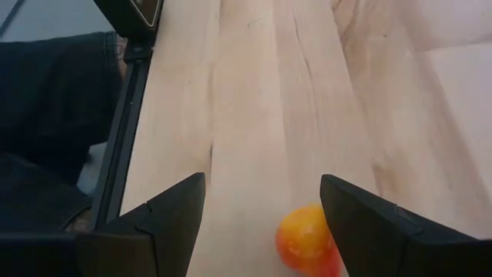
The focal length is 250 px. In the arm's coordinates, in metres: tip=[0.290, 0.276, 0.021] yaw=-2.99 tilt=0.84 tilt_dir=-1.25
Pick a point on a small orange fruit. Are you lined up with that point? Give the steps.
Small orange fruit: pixel (305, 235)
Where the gripper would land if lowered vertically: (274, 200)
Gap right in the image ≈ 0.014 m
Gap up in the image ≈ -0.021 m
Image right, in the arm's axes = (cos(yaw), sin(yaw)) = (cos(-2.99), sin(-2.99)) = (-0.989, -0.151)
Image up, in the arm's axes = (-sin(yaw), cos(yaw)) = (0.151, -0.989)
Move = gap right × image right + gap up × image up = 0.014 × (-0.989, -0.151) + (-0.021) × (0.151, -0.989) = (-0.017, 0.019) m
New position = tip + move = (0.290, 0.276) + (-0.017, 0.019) = (0.273, 0.295) m
Distance to move = √((-0.017)² + 0.019²) = 0.025 m
Lined up (within 0.02 m)? 0.025 ≥ 0.02, so no
